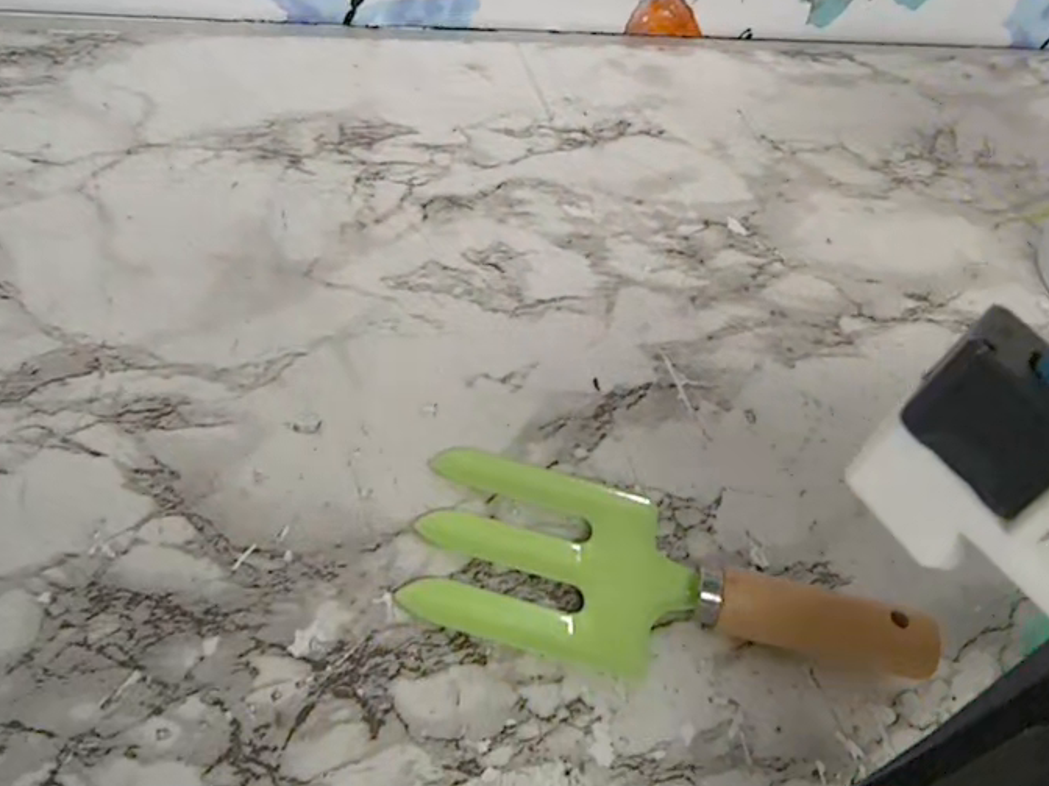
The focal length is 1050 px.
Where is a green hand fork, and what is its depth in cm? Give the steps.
Location: (639, 590)
Edges: (417, 526), (932, 672)
Apparent size = √((932 − 417)² + (672 − 526)²) = 535 px
Real size ≈ 18.7 cm
Distance = focal length × real size ÷ apparent size = 1050 × 18.7 ÷ 535 = 36.7 cm
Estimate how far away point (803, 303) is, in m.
0.510
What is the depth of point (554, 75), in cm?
58.2
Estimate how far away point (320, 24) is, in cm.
58.6
